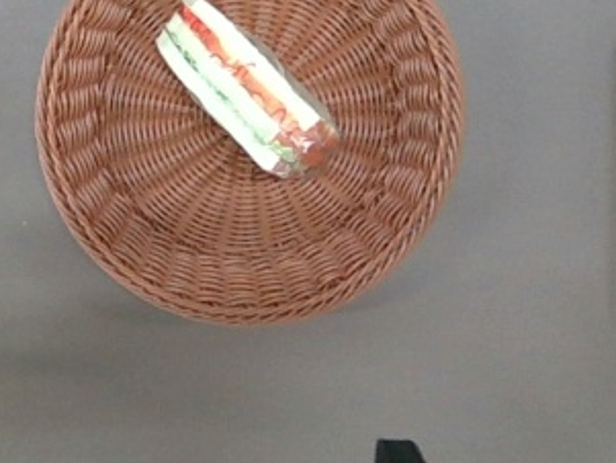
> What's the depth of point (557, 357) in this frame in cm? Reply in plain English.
Its depth is about 67.2cm.
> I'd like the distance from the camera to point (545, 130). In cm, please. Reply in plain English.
Somewhere near 62.5cm.
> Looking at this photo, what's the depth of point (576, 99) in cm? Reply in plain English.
Around 62.2cm.
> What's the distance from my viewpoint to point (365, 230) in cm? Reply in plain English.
I'd estimate 59.4cm.
